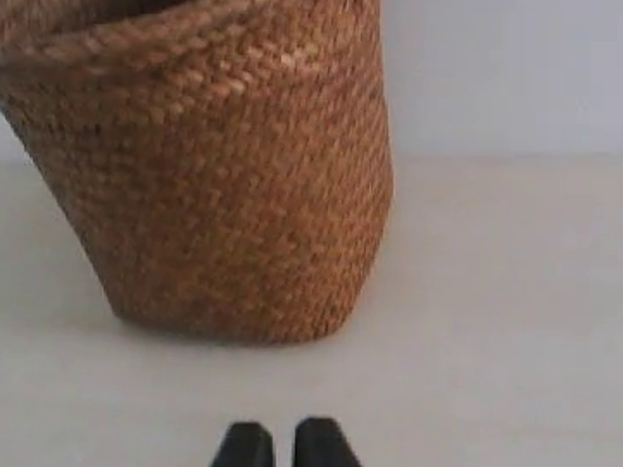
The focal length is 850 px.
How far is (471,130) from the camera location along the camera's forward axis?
2.022ft

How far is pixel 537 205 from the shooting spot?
58.1cm

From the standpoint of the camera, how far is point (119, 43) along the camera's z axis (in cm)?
34.8

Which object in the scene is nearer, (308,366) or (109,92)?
(109,92)

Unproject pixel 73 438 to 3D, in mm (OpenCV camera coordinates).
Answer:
(-141, 122, 498)

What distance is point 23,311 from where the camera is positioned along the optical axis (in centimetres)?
60.9

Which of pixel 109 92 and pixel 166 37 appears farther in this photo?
pixel 109 92

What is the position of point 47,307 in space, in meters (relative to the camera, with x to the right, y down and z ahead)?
(-0.190, 0.053, 0.606)

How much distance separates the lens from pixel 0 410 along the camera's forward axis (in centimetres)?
53.0

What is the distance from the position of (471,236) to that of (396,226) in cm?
5.4

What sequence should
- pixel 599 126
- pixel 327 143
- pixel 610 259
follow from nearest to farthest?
1. pixel 327 143
2. pixel 610 259
3. pixel 599 126

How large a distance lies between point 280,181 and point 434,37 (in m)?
0.20

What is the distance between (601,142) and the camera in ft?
1.96

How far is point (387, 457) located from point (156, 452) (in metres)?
0.13

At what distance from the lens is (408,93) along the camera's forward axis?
61.0 centimetres

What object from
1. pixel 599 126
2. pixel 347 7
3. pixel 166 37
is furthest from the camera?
pixel 599 126

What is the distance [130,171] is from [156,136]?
0.105 feet

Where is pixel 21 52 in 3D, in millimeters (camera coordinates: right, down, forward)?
(-123, -77, 360)

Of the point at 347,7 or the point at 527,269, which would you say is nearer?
the point at 347,7

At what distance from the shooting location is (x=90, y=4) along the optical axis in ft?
1.90

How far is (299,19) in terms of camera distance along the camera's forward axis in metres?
0.38

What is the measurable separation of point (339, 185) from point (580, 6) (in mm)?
204

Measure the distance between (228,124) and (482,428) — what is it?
0.20 metres
